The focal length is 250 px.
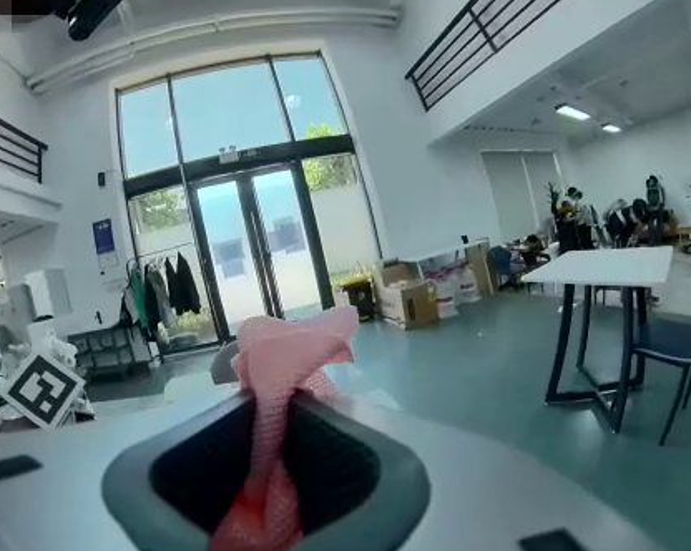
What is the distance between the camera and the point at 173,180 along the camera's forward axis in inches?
107.79

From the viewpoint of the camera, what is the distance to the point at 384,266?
3.334 m

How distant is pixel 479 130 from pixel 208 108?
15.733ft

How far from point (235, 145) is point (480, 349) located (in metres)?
3.822

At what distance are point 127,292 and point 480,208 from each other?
18.424 ft

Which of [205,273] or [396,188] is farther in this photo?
[396,188]

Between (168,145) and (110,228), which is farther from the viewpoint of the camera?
(168,145)

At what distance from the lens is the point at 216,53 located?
2.623 meters

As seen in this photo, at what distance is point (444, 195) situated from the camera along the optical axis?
4006mm

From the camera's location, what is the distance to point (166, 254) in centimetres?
261.1

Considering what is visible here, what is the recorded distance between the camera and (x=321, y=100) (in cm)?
353.9

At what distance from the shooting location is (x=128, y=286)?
91.69 inches

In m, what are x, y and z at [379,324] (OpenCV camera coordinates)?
(0.447, 0.626, 3.274)

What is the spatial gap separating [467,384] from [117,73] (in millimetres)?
5582

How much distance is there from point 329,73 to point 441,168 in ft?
7.859

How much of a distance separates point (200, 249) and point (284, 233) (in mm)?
1211

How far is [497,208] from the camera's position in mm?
4510

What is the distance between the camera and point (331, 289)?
11.893 feet

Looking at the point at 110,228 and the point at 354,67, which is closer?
the point at 110,228

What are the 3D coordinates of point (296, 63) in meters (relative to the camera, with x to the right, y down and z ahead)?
(-0.603, -3.557, 3.374)

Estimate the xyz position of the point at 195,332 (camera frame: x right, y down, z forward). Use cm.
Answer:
(-205.4, 83.8, 300.7)
